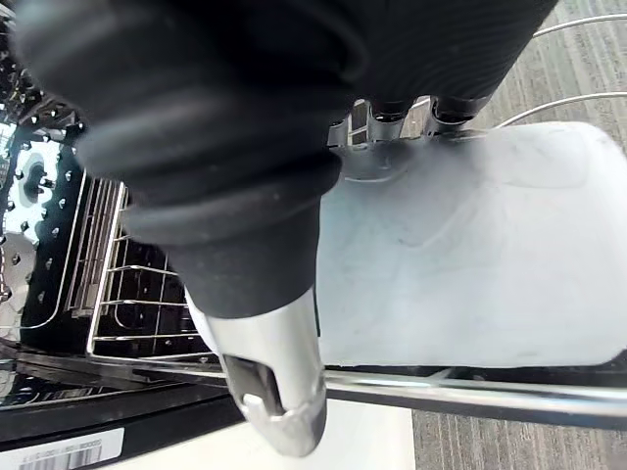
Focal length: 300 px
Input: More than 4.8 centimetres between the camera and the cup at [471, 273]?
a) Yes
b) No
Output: a
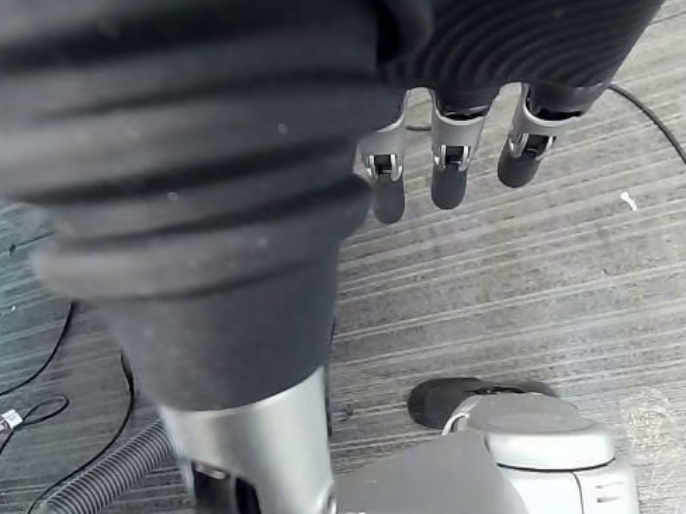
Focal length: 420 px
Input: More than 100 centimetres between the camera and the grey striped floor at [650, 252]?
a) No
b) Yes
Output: a
